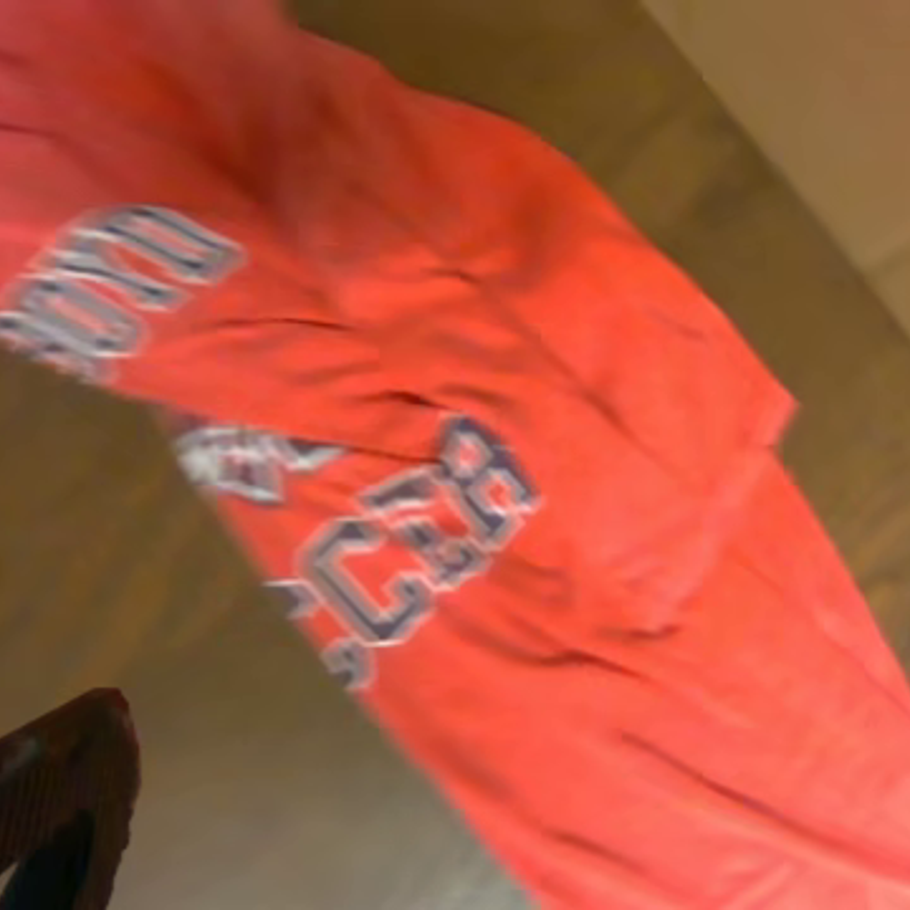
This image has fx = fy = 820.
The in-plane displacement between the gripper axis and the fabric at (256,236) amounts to 4.4in left and 0.6in up.
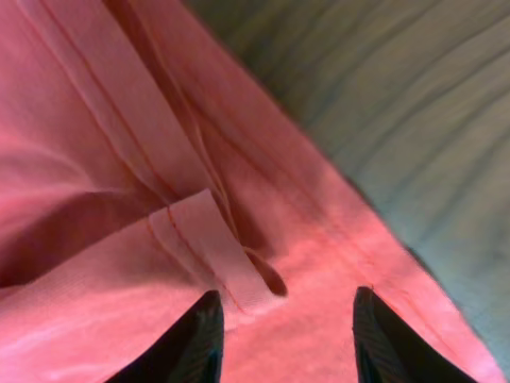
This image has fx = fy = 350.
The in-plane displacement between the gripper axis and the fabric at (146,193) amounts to 1.8in left and 0.9in up.
